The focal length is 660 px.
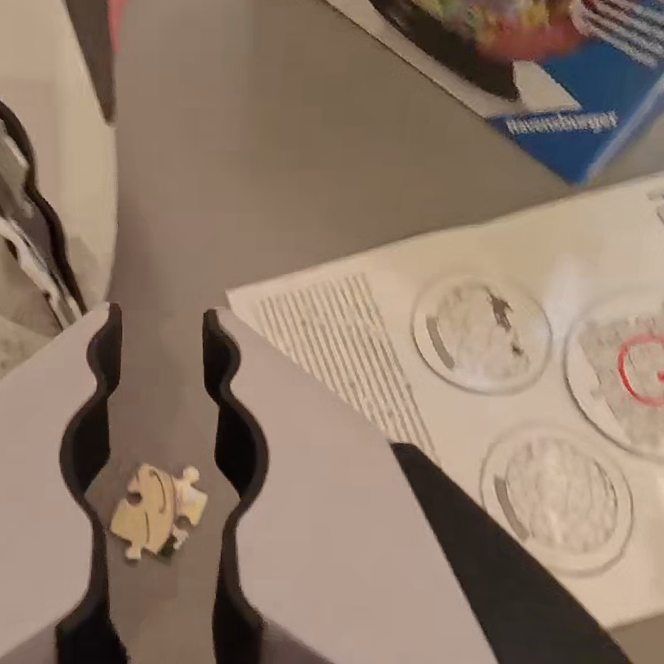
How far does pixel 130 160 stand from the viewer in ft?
0.930

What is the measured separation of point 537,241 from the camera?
29.1cm

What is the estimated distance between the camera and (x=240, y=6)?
323 mm

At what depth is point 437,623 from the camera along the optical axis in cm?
7.3

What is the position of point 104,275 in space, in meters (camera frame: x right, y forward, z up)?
(-0.066, 0.182, 0.016)

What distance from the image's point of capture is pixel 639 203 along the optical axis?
0.992ft

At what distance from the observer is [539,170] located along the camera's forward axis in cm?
30.5

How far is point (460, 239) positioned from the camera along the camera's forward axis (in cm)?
28.7

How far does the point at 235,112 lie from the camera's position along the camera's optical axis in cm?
29.9

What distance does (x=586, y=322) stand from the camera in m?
0.279
